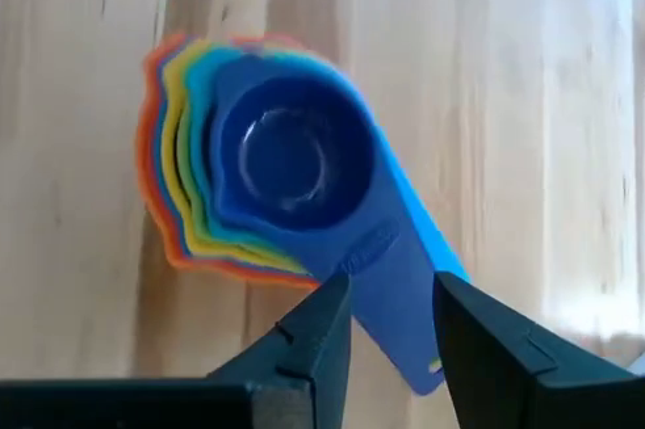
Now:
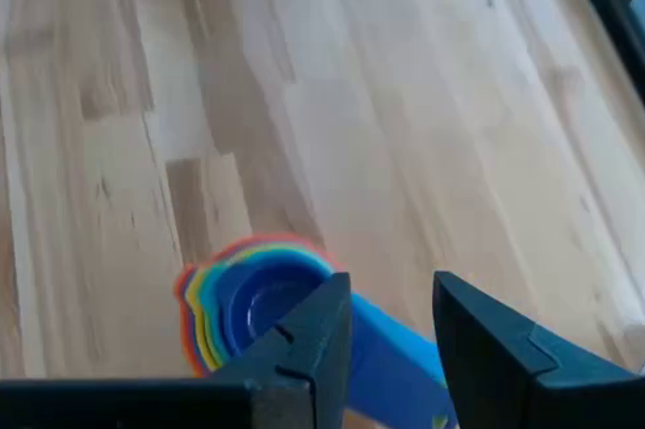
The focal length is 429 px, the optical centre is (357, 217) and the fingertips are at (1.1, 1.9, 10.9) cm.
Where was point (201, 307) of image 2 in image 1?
[183, 93]
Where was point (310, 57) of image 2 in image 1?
out of view
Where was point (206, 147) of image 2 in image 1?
out of view
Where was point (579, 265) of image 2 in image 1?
[599, 246]
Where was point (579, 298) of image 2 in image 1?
[587, 283]
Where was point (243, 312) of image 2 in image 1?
[243, 126]
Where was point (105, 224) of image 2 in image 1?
out of view
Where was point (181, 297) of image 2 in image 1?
[156, 72]
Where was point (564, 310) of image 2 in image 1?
[568, 287]
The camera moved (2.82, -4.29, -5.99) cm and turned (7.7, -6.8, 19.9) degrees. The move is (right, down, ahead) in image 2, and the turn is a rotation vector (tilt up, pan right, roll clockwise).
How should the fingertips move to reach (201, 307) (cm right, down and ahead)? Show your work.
Match in image 1: (183, 93)
Lens distortion: small
Corrected for the turn = (183, 93) rotated by (-7.7, 6.8, -19.9) degrees = (222, 210)
Shift in y = 210 - 307 = -97 px
Pixels from centre = 210 - 217 = -7 px
Depth = (focal length * move down - pixels from centre * move ahead) / shift = (429 * (-4.29) - (-7) * (-5.99)) / (-97) = (-1840.41 - 41.93) / (-97) = -1882.34 / (-97) = 19.4 cm
Right of the camera = (x - centre x) * depth / focal length = (201 - 357) * 19.4 / 429 = -7.1 cm
Down from the camera = (y - centre y) * depth / focal length = (307 - 217) * 19.4 / 429 = 4.1 cm
From the fingertips = (right, down, depth) - fingertips = (-7.1, 4.1, 19.4) - (1.1, 1.9, 10.9) = (-8.2, 2.2, 8.5) cm
If I closed now, would that point be between the fingertips? no
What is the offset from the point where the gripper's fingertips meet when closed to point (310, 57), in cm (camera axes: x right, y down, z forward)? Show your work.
Match in image 1: out of view, so can't triangulate
Depth: about 32.5 cm
Right of the camera = (x - centre x) * depth / focal length = (310 - 357) * 32.5 / 429 = -3.6 cm
Down from the camera = (y - centre y) * depth / focal length = (57 - 217) * 32.5 / 429 = -12.1 cm
From the fingertips = (right, down, depth) - fingertips = (-3.6, -12.1, 32.5) - (1.1, 1.9, 10.9) = (-4.7, -14.0, 21.6) cm
If I closed now, would that point be between the fingertips? no
